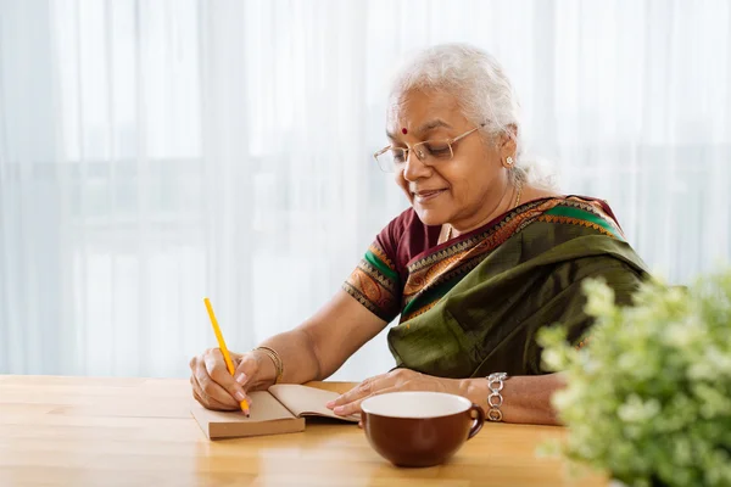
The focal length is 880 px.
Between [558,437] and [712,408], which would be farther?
[558,437]

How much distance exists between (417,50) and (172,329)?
7.77ft

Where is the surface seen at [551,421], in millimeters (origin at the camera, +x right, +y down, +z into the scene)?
(303, 291, 1438)

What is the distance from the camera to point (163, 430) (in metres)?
1.41

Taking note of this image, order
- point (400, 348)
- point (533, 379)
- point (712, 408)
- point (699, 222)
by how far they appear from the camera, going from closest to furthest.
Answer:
1. point (712, 408)
2. point (533, 379)
3. point (400, 348)
4. point (699, 222)

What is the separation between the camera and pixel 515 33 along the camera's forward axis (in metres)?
3.50

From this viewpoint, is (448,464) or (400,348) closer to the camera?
(448,464)

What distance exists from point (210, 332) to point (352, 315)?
78.9 inches

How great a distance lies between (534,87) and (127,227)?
6.12ft

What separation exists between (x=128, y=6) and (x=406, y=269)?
2.32 metres

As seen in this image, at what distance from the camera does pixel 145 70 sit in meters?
3.82

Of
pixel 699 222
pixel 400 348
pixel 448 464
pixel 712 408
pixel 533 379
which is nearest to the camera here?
pixel 712 408

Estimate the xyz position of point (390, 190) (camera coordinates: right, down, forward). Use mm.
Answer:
(103, -219, 3637)

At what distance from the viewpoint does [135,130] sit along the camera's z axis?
386cm

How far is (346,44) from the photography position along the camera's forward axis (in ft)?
11.9

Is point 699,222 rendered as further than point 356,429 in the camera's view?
Yes

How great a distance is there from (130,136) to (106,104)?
0.59 ft

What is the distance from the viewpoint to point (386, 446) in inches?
45.6

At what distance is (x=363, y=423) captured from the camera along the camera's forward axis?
3.94 ft

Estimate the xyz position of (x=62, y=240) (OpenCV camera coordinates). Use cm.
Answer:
(-136, -1, 397)

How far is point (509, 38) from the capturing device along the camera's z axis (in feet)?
11.5

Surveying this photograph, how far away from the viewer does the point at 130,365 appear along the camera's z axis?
3957mm

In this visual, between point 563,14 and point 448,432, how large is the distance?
8.73 feet
